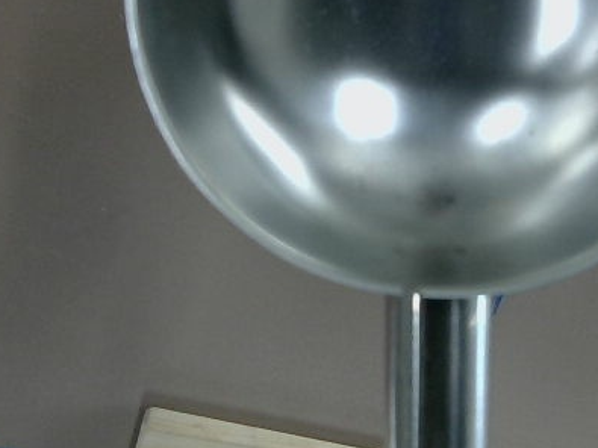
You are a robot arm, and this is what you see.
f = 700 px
### Given the surface at [99, 196] and the surface at [276, 32], return the one closer to the camera.
the surface at [276, 32]

### What's the z-distance of the surface at [323, 21] from the camera?
13.1 cm

### What's the range from the camera to the surface at [323, 409]?
45.1 cm

### depth from camera for the surface at [193, 29]
12.9 cm

